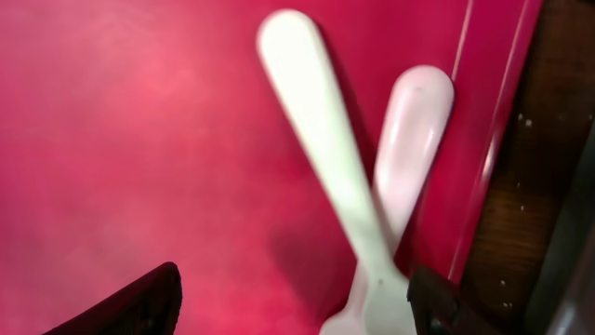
1. After a horizontal mirror of the image, is the shorter @ (x=415, y=130) found to the left or right of the longer @ (x=320, y=140)?
Left.
2. Which direction, as seen by the camera, would carry the shorter @ (x=415, y=130) away from the longer @ (x=320, y=140) rather than toward it: right or left?
Right.
